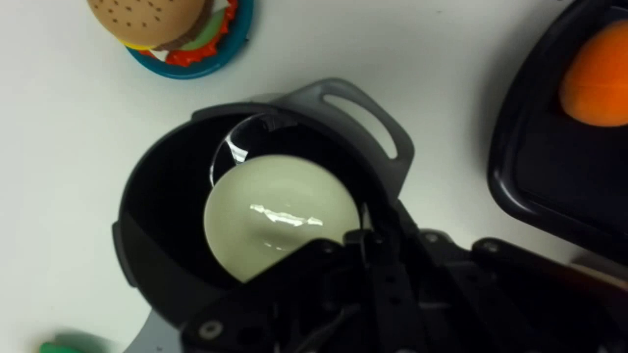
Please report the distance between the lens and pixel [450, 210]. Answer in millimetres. about 250 millimetres
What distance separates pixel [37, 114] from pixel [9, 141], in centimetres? about 3.4 centimetres
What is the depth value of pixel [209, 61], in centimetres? about 22.7 centimetres
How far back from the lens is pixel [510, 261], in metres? about 0.112 metres
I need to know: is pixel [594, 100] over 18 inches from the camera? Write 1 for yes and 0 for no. 0
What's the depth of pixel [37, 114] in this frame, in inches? about 10.5 inches
